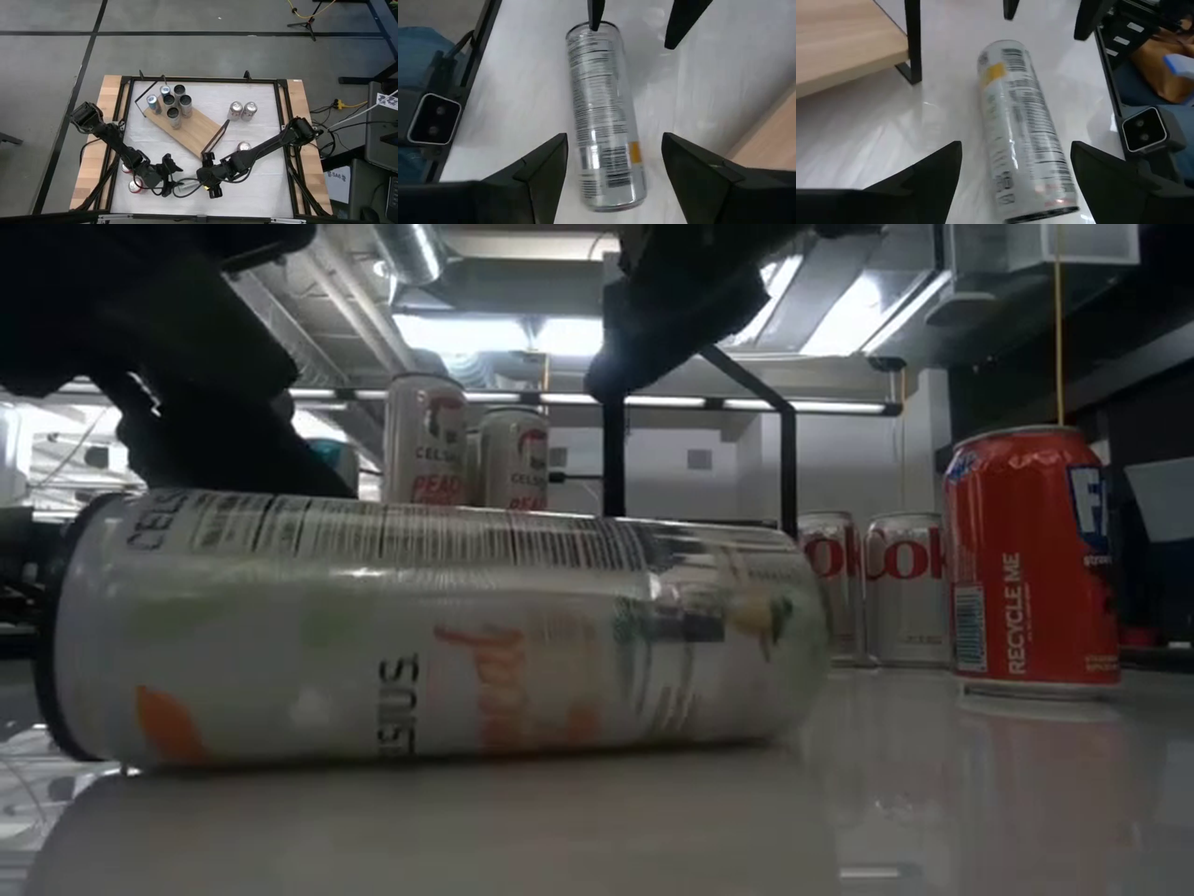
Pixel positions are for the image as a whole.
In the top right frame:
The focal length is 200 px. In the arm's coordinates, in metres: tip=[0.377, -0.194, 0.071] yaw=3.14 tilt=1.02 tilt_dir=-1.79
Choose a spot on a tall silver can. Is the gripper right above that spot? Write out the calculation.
Tall silver can: pixel (1023, 134)
Spot straight below the gripper: (979, 187)
Offset right in the image ≈ 0.015 m
Offset up in the image ≈ 0.022 m
Image right, in the arm's axes = (cos(yaw), sin(yaw)) = (cos(3.14), sin(3.14)) = (-1.000, 0.002)
Image up, in the arm's axes = (-sin(yaw), cos(yaw)) = (-0.002, -1.000)
Move = offset right · image right + offset up · image up = 0.015 · (-1.000, 0.002) + 0.022 · (-0.002, -1.000) = (-0.015, -0.022) m
Goal = tip + move = (0.377, -0.194) + (-0.015, -0.022) = (0.362, -0.216) m
Length of the move = √((-0.015)² + (-0.022)²) = 0.027 m
Lined up (within 0.02 m)? 0.027 ≥ 0.02, so no
